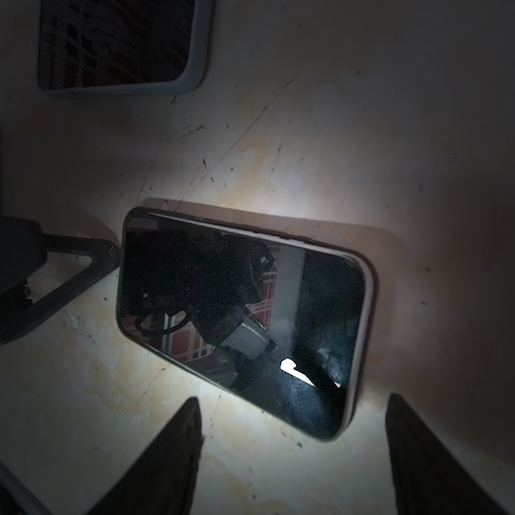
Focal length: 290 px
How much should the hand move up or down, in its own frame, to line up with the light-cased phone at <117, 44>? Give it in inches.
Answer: up 4.4 in
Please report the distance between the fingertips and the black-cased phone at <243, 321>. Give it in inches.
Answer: 1.9 in
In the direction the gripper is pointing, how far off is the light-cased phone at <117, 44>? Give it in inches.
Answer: 5.5 in
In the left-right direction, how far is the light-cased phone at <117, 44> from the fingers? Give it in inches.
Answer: left 3.8 in
